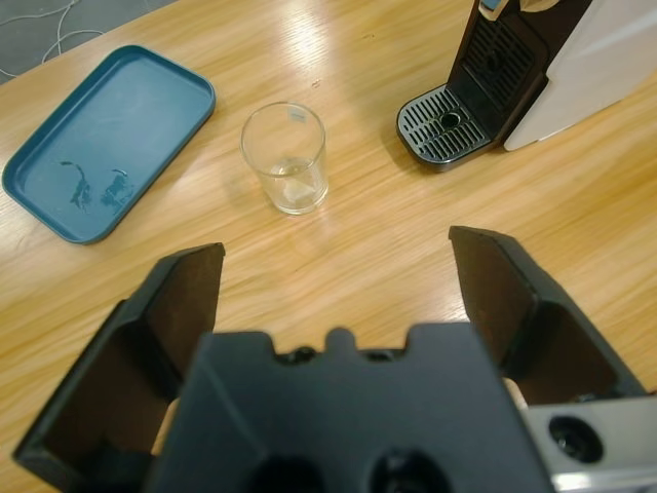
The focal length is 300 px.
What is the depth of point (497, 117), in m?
0.289
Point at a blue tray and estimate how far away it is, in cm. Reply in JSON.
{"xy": [94, 156], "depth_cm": 35.5}
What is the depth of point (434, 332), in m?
0.057
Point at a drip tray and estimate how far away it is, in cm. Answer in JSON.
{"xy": [438, 130], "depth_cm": 31.6}
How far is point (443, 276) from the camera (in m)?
0.303
